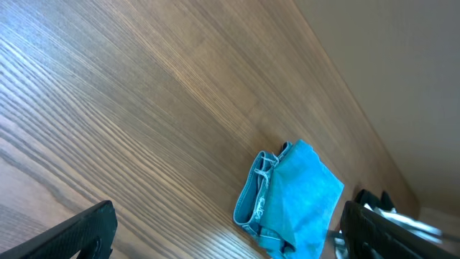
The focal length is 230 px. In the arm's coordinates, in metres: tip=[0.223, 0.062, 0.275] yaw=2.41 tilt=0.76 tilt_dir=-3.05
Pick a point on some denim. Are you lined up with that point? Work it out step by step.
Denim: at (291, 191)
Going straight down, the gripper lands at: (119, 163)
Error right in the picture: about 0.322 m
Error up in the picture: about -0.063 m
Picture right, in the arm's axes = (cos(yaw), sin(yaw)) = (cos(2.41), sin(2.41)) = (-0.744, 0.668)
Picture up, in the arm's axes = (-sin(yaw), cos(yaw)) = (-0.668, -0.744)
Move = error right * picture right + error up * picture up = 0.322 * (-0.744, 0.668) + (-0.063) * (-0.668, -0.744) = (-0.197, 0.262) m
Target = tip + move = (0.223, 0.062) + (-0.197, 0.262) = (0.026, 0.324) m
Distance to move = sqrt((-0.197)^2 + 0.262^2) = 0.328 m
Lined up (within 0.02 m)? 0.328 >= 0.02, so no
